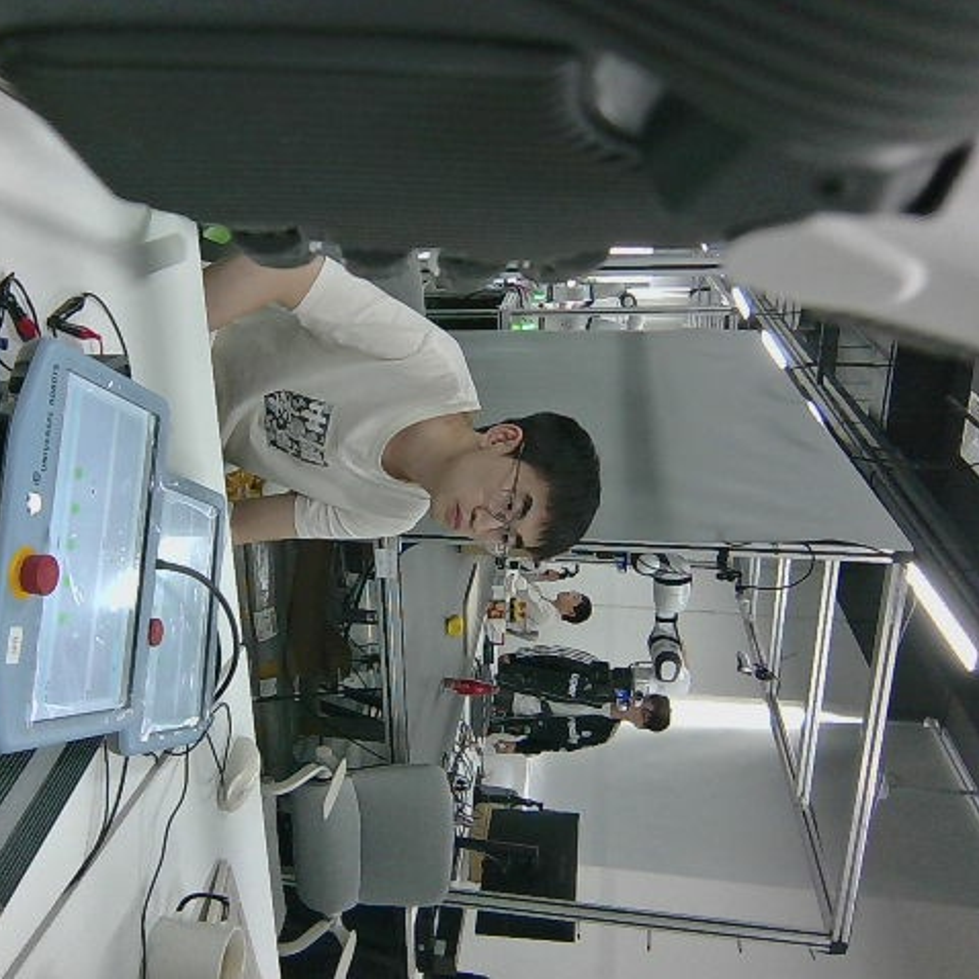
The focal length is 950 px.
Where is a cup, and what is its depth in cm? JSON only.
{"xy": [185, 949], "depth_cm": 102.8}
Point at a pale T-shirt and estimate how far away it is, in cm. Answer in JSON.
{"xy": [314, 396], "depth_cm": 135.8}
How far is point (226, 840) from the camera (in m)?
1.266
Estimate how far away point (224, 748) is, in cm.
125.7
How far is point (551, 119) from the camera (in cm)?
8.2
